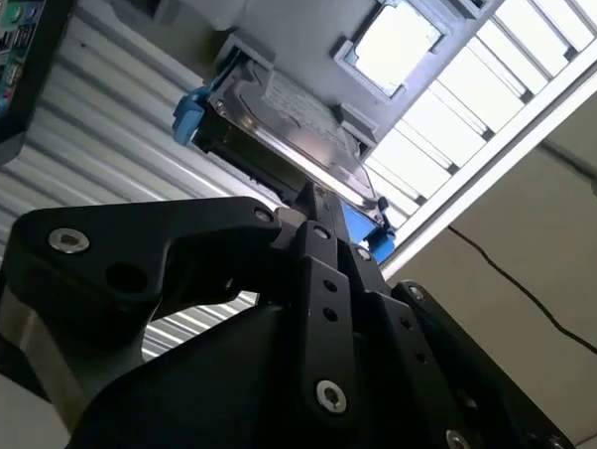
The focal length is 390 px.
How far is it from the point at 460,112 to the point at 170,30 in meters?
0.232

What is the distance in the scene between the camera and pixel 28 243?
66mm

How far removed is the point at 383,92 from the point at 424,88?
3.7 centimetres

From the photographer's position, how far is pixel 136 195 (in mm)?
357

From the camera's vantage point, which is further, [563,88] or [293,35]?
[563,88]

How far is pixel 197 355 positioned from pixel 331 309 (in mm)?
30

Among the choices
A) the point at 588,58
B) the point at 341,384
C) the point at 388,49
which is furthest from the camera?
the point at 588,58

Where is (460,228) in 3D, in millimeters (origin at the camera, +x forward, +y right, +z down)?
(525, 219, 6)

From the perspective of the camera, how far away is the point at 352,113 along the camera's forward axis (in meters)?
0.306

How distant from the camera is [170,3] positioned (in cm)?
24.3

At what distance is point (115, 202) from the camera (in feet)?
1.186

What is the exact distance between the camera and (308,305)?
0.268 ft

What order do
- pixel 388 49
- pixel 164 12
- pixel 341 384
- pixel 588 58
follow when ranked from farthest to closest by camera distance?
pixel 588 58 > pixel 388 49 > pixel 164 12 > pixel 341 384

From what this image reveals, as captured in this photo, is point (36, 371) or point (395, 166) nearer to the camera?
point (36, 371)

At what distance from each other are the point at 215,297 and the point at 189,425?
0.048m

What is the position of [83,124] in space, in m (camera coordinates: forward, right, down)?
(0.321, -0.176, -0.082)

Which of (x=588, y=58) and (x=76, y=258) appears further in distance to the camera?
(x=588, y=58)

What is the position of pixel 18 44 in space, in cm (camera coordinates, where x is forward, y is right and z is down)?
(25.6, -18.3, -11.8)

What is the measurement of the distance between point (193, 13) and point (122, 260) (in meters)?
0.254

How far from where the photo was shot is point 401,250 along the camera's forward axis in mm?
390

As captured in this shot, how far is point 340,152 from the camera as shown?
21.7 cm

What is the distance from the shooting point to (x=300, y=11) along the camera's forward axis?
0.269 meters
